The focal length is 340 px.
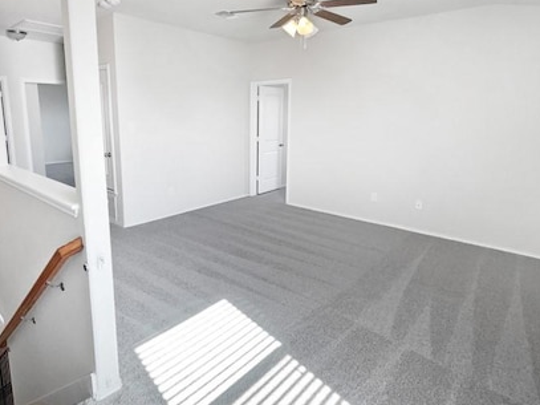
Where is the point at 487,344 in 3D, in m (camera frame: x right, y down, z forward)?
(1.46, 0.94, 2.49)

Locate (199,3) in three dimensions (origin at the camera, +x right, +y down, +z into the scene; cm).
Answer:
(-78, -220, 345)

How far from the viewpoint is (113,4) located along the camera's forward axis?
335 cm

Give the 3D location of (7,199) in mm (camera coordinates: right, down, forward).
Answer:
(-2108, -31, 2558)

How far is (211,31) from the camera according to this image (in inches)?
184

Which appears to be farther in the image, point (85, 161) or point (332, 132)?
point (332, 132)

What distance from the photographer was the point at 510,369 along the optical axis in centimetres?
227

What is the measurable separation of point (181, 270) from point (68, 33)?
2.40m

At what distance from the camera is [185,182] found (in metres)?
5.10

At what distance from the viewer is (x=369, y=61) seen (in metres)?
4.46

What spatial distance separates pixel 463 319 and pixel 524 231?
1.81 m

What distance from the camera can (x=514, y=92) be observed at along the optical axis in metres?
3.62

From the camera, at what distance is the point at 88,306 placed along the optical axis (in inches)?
71.2

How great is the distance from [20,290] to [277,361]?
2.26m

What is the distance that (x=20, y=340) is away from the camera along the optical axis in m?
2.84

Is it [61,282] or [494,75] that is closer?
[61,282]

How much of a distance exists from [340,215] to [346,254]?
139cm

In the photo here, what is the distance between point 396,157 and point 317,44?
6.54 feet

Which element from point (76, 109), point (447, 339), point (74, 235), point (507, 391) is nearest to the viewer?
point (76, 109)

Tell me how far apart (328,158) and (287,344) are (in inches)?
130

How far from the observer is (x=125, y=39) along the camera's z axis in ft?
12.9

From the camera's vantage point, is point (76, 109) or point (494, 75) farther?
point (494, 75)

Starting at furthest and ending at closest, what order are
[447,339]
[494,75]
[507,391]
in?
[494,75]
[447,339]
[507,391]
